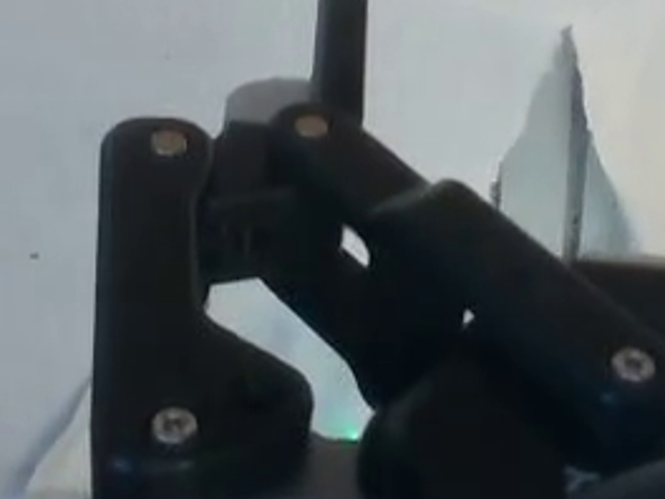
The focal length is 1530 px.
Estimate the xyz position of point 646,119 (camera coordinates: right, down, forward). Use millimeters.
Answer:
(142, -59, 684)

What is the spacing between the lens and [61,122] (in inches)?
27.28

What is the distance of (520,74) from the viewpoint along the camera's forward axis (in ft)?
2.19

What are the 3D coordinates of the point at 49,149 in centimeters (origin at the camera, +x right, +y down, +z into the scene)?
(-12.8, -4.5, 70.6)

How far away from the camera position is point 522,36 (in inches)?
25.64

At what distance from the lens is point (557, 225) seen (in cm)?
73.2

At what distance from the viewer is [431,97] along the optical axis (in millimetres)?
677

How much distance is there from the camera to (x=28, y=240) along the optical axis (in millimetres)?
749

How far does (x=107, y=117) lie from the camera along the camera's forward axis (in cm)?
69.1

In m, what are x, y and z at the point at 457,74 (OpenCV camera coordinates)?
(0.054, -0.077, 0.667)

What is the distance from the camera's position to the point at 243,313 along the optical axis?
30.93 inches

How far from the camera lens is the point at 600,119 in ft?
2.23
